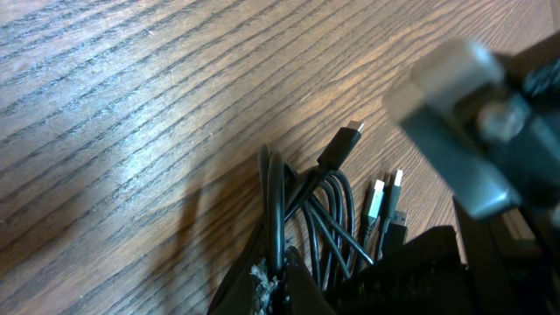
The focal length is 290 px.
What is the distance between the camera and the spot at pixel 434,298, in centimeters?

8.5 cm

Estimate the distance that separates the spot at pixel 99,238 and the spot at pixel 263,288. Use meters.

0.081 m

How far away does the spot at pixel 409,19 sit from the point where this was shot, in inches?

10.1 in

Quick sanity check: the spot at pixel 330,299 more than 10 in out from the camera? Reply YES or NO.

NO

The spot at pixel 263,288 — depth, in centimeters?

6.8 cm

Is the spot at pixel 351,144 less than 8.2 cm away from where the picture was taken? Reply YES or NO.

NO

